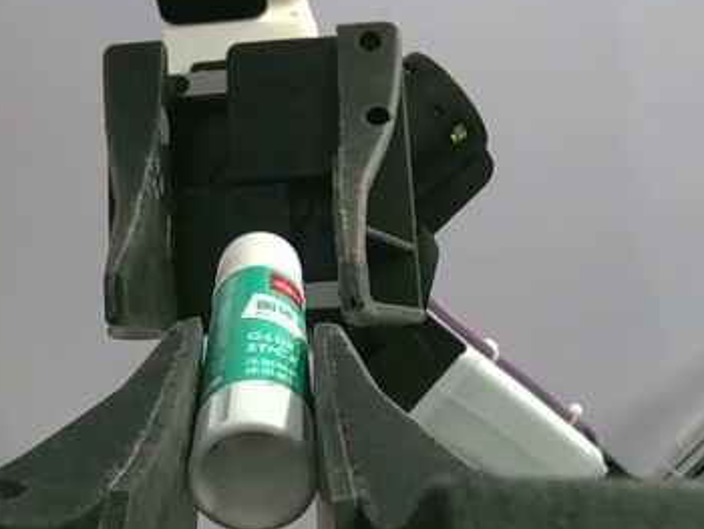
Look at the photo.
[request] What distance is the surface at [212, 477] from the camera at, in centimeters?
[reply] Estimated at 11.4 cm.
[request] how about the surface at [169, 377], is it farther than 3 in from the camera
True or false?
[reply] true
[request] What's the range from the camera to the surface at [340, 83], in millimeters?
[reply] Maybe 250 mm.
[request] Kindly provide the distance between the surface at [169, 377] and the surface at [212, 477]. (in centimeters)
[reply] ~1.6 cm
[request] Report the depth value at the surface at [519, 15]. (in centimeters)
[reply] It's roughly 79.1 cm from the lens.
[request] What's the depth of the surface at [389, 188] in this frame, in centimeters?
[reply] Close to 25.7 cm.
